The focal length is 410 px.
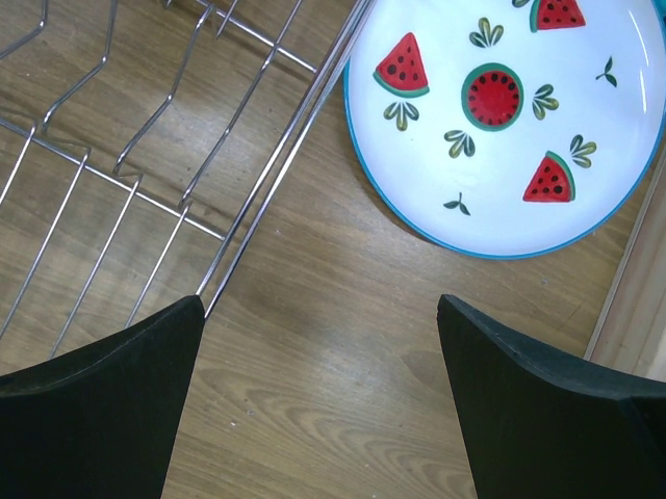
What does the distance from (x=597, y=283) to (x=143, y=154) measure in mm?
318

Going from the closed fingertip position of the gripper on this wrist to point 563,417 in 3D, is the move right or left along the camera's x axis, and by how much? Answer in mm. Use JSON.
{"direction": "right", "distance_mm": 44}

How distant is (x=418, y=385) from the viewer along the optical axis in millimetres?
284

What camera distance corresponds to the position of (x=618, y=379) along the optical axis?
72 millimetres

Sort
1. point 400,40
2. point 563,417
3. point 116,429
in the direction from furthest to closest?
1. point 400,40
2. point 116,429
3. point 563,417

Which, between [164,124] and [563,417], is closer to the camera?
[563,417]

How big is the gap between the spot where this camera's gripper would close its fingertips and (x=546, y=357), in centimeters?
8.0

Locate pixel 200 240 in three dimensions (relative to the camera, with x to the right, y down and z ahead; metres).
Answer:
(-0.086, -0.007, 0.258)

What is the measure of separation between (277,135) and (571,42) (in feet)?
0.65

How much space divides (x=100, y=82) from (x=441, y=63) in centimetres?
20.8

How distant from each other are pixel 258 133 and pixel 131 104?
7.8cm

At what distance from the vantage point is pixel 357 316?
10.78 inches

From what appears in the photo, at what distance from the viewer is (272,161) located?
255mm

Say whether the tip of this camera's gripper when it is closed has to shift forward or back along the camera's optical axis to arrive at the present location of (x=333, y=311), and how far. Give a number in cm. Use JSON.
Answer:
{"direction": "forward", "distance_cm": 12.3}

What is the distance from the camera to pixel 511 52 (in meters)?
0.26

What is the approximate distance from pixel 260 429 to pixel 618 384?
9.88 inches

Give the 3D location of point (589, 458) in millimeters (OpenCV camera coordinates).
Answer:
(39, 32, 62)

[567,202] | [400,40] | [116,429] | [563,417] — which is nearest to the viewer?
[563,417]

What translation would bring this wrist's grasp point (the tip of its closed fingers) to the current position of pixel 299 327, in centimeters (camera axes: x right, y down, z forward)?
(-1.8, 3.1, 12.2)

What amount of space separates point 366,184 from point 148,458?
7.81 inches

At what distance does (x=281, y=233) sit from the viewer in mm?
262

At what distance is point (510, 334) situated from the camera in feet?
0.34

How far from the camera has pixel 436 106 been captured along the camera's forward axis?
256 mm

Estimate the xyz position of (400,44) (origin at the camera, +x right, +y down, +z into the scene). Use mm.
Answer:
(39, -127, 248)

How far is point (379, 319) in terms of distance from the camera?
10.84 inches

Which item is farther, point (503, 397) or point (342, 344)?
point (342, 344)
